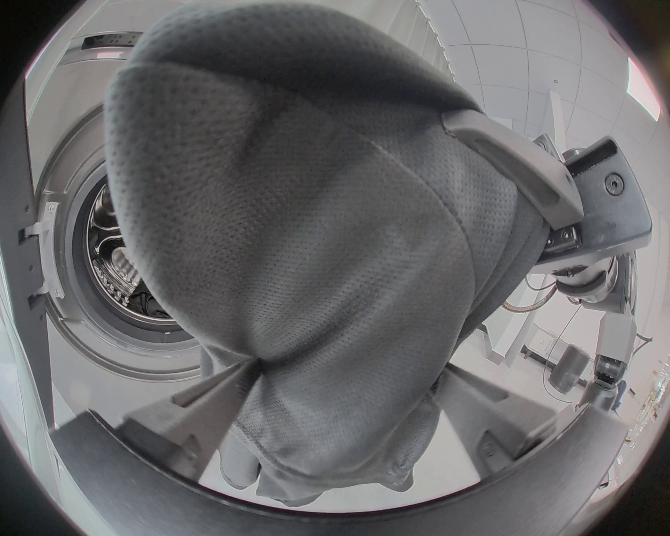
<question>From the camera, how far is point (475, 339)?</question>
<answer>160.3 centimetres</answer>
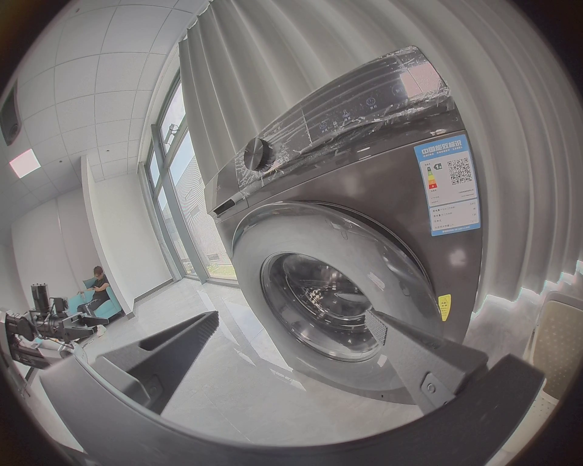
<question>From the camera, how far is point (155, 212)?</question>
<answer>278.2 centimetres</answer>
